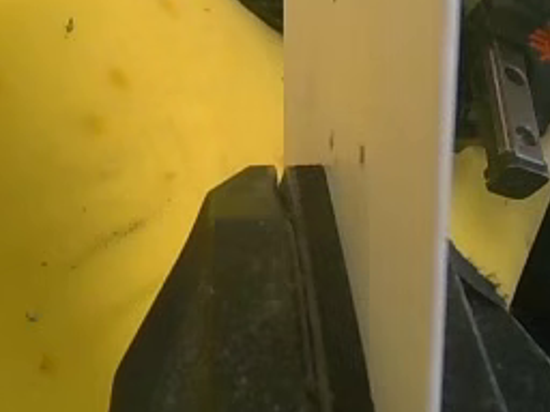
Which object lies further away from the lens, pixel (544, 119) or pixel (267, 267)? Pixel (544, 119).
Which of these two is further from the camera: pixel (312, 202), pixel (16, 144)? Pixel (16, 144).
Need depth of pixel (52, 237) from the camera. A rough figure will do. Roughly 6 inches.
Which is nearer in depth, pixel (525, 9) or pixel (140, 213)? Pixel (140, 213).
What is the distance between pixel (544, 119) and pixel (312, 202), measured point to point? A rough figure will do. Roughly 7 inches.
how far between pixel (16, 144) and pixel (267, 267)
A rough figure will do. Roughly 4 inches.
